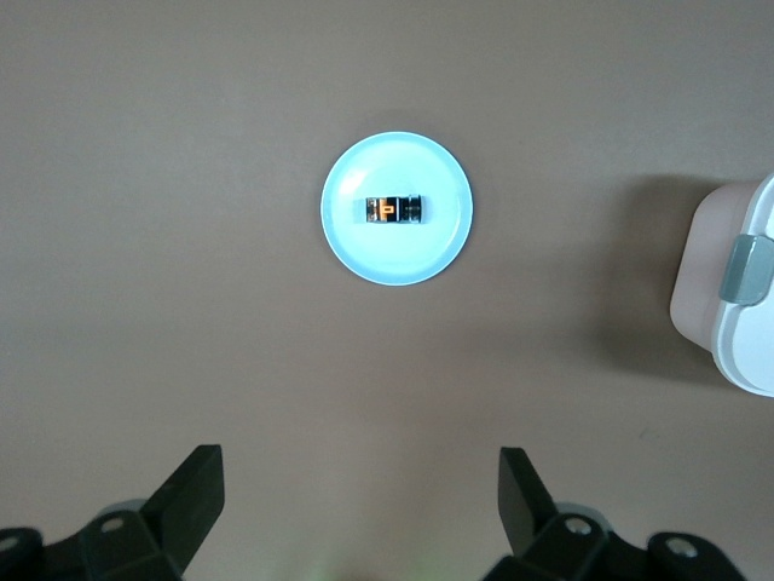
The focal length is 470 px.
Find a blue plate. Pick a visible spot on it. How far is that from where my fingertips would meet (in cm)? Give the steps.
Where the fingertips would meet: pixel (361, 473), depth ≈ 16.4 cm
Blue plate: pixel (391, 164), depth ≈ 57.6 cm
Forward = object depth − fingertip depth = 57.6 − 16.4 = 41.2 cm
Right of the fingertips ≈ 1.1 cm
Down from the fingertips ≈ -22.4 cm
Total distance = √(forward² + right² + down²) = √(41.2² + 1.1² + (-22.4)²) = 46.9 cm
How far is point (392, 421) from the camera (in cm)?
64.3
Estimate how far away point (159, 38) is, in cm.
56.4
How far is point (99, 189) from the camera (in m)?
0.599
